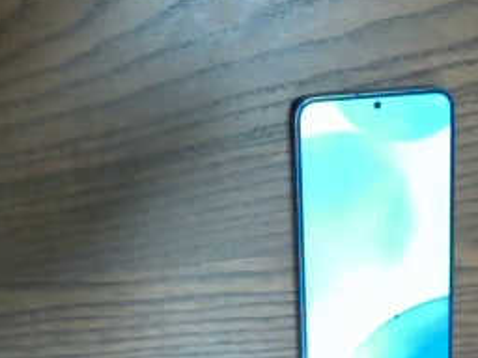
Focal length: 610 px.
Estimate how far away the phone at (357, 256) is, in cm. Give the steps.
Actual size ≈ 7.4 cm
Edges: (298, 259), (450, 253)
Size in the image = √((450 − 298)² + (259 − 253)²) = 152 px
Distance from the camera = focal length × actual size / size in the image = 610 × 7.4 / 152 = 29.7 cm
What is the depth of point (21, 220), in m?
0.253
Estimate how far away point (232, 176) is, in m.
0.270
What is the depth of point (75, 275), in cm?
26.1
